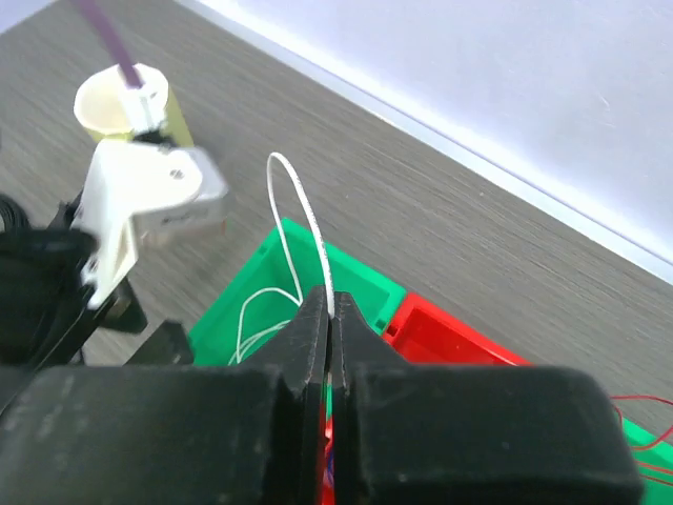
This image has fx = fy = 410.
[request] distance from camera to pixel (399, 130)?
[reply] I'd say 19.0 in.
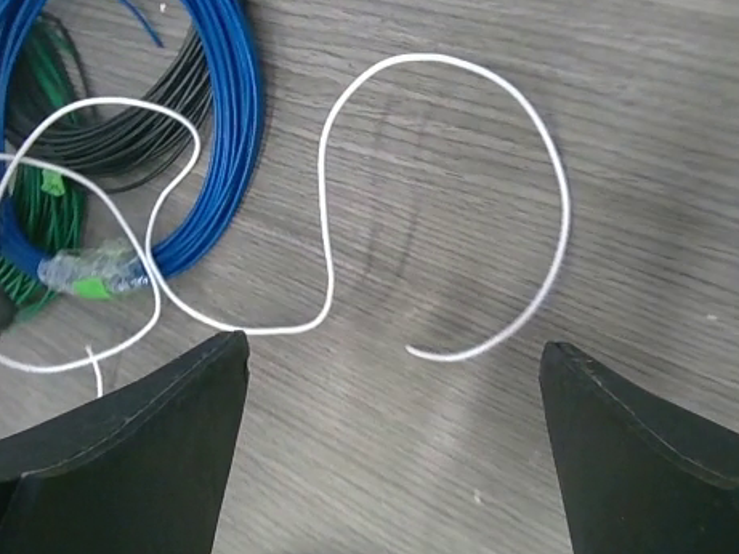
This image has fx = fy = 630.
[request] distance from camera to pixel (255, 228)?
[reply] I'd say 8.8 in.
